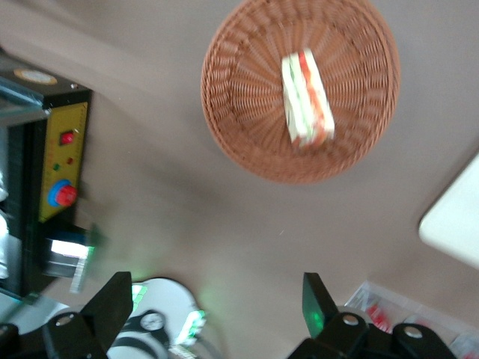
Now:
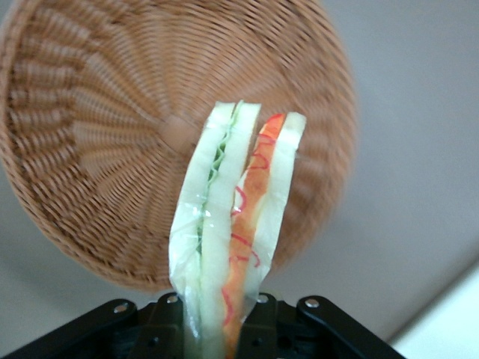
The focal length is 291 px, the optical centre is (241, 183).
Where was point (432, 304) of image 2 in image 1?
[465, 165]
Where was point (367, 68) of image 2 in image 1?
[403, 28]
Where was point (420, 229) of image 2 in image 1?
[450, 120]
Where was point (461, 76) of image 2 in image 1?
[467, 17]
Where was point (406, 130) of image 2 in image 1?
[433, 60]
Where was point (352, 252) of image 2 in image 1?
[408, 142]
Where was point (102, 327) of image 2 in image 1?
on the gripper
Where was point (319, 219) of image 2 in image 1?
[385, 122]
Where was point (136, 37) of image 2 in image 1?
[264, 42]
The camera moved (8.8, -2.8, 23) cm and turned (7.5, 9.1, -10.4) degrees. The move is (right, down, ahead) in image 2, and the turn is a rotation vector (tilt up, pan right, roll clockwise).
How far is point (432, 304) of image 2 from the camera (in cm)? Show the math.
In image 1: (465, 165)
Lens distortion: small
Without the rotation = (465, 165) rotated by (-7.5, -9.1, 10.4) degrees = (397, 236)
Parallax in y = 236 - 304 = -68 px
Pixels from centre = 236 - 183 = 53 px
Depth = (focal length * move down - pixels from centre * move ahead) / parallax = (291 * (-2.8) - 53 * 23) / (-68) = (-814.8 - 1219) / (-68) = -2033.8 / (-68) = 29.9 cm
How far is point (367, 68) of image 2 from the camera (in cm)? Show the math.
In image 1: (403, 28)
Lens distortion: small
Without the rotation = (403, 28) rotated by (-7.5, -9.1, 10.4) degrees = (359, 106)
Parallax in y = 106 - 68 = 38 px
Pixels from centre = 106 - 183 = -77 px
Depth = (focal length * move down - pixels from centre * move ahead) / parallax = (291 * (-2.8) - (-77) * 23) / 38 = (-814.8 - (-1771)) / 38 = 956.2 / 38 = 25.2 cm
